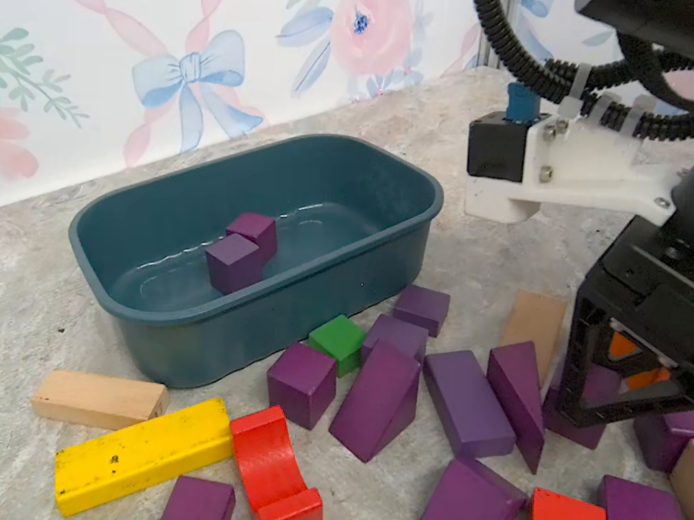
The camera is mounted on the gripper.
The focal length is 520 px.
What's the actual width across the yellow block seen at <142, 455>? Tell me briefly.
Somewhere near 3.1 centimeters.
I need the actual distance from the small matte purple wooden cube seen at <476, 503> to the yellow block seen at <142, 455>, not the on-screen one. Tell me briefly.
That's roughly 16.1 centimeters.
